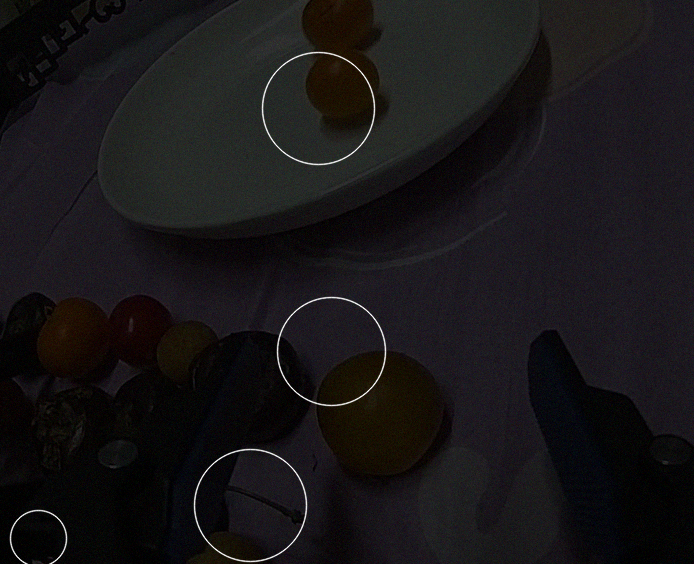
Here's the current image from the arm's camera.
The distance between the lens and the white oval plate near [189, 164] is 30.0 centimetres.
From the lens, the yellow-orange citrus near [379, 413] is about 14.8 centimetres away.
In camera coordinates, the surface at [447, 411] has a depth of 17.0 centimetres.
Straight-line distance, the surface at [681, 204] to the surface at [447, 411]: 11.1 centimetres.
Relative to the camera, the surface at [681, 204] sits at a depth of 17.2 centimetres.
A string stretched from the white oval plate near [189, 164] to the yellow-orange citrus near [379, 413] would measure 20.6 centimetres.
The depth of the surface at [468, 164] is 23.0 centimetres.
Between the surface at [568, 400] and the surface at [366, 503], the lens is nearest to the surface at [568, 400].
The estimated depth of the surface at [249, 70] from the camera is 35.0 centimetres.
